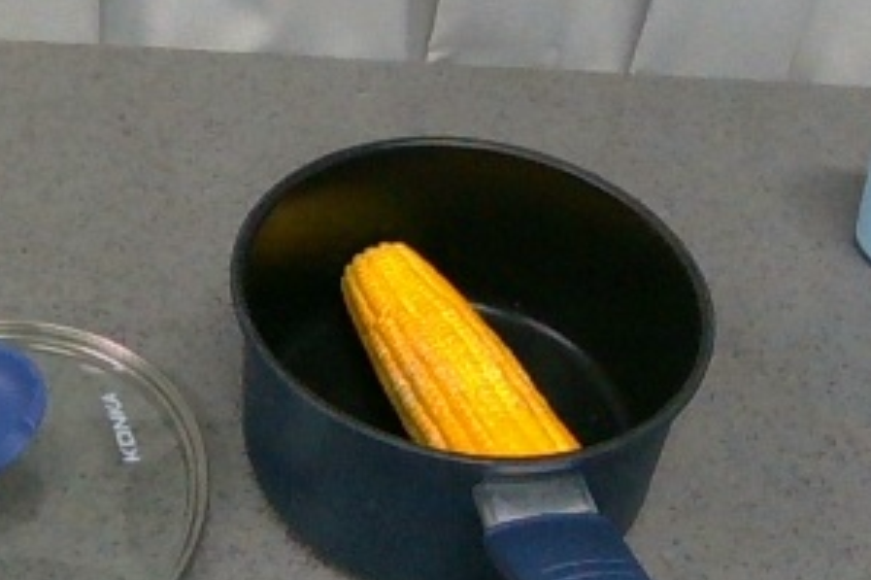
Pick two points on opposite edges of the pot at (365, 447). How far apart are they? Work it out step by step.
True span ~ 13.0 cm
Edge pixels: (275, 508), (652, 473)
Span in pixels = sqrt((652 - 275)**2 + (508 - 473)**2) = 379 px
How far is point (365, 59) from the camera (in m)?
0.709
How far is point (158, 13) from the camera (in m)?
0.706
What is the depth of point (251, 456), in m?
0.429
